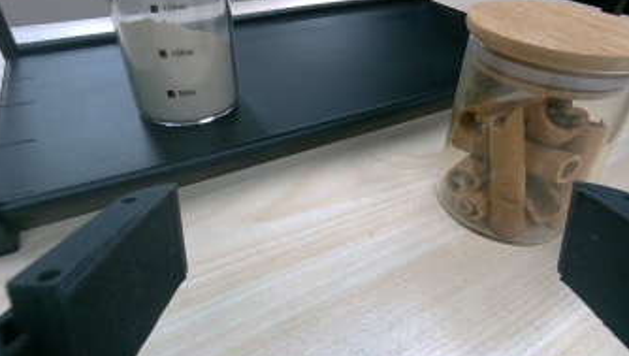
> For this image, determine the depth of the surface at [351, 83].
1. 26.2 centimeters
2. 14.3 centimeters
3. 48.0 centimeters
1
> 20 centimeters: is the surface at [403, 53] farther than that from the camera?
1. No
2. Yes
2
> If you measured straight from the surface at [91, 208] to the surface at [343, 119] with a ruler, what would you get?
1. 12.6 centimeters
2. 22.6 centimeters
1
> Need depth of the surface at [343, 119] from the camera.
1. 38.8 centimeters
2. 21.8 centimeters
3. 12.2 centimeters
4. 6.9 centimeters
2
